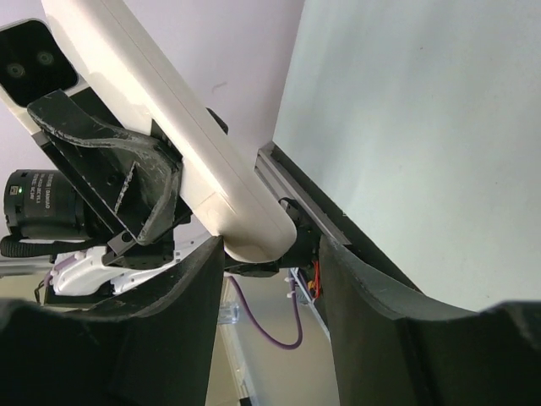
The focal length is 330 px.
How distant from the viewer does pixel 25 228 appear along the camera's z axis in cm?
24.0

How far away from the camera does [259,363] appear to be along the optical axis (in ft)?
2.391

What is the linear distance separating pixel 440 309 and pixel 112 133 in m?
0.151

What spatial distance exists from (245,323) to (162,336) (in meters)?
0.794

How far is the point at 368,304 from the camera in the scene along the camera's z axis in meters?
0.074

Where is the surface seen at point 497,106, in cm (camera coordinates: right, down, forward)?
(18.2, -8.1, 26.6)

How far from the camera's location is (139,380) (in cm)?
6.1

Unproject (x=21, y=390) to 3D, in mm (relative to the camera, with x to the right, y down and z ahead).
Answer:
(-27, 20, 35)

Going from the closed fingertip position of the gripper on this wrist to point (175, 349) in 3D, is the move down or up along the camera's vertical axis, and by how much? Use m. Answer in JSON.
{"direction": "down", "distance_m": 0.017}

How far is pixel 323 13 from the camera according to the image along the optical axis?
1.690 ft

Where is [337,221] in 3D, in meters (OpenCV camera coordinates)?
(0.091, 0.023, 0.476)

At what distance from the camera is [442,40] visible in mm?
316

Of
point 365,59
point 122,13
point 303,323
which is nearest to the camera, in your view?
point 122,13

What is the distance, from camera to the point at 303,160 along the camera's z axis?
0.570 m

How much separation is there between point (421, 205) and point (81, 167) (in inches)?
11.80

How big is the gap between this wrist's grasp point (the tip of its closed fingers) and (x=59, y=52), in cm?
18.9

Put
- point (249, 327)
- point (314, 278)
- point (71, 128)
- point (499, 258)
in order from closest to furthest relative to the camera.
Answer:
point (71, 128)
point (499, 258)
point (314, 278)
point (249, 327)

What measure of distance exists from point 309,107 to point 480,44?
0.969ft

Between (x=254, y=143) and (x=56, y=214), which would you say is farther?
(x=254, y=143)

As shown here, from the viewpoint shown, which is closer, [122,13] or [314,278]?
[122,13]

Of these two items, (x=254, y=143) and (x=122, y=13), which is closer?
(x=122, y=13)

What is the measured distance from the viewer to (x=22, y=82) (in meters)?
0.202

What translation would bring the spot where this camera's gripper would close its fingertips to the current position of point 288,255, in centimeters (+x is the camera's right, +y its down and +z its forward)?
(2.1, 5.3, 31.9)

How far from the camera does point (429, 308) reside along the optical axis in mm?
70

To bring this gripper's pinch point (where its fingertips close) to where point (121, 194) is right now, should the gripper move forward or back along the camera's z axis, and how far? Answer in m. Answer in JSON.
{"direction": "forward", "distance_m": 0.024}

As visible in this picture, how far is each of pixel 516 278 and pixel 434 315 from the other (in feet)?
0.811

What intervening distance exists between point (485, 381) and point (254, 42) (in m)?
0.670
